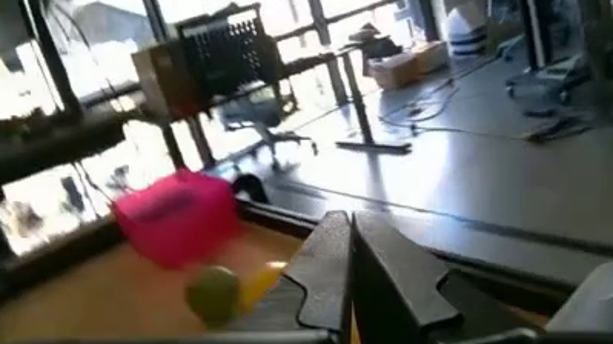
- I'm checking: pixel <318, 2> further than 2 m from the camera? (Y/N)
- Y
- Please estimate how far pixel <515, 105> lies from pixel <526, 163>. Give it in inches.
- It's about 45 in.
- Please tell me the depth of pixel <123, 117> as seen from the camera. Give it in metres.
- Roughly 1.19 m.
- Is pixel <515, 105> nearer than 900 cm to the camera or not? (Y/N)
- Y
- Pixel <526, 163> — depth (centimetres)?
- Roughly 271 cm.
